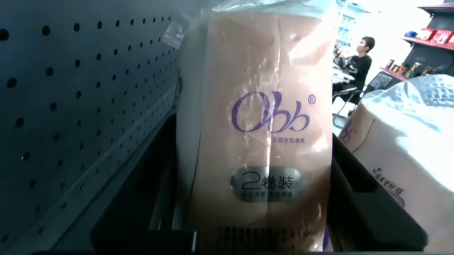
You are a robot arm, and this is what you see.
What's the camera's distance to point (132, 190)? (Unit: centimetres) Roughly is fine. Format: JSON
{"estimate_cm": 6}
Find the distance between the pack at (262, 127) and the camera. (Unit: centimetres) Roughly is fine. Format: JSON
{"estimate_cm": 7}
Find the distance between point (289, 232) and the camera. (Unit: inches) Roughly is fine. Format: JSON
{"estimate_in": 3}
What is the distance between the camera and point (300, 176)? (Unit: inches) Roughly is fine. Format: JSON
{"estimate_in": 3}
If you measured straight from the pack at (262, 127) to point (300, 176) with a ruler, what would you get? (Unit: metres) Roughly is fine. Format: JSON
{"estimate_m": 0.02}
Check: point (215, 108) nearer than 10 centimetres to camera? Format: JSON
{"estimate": true}
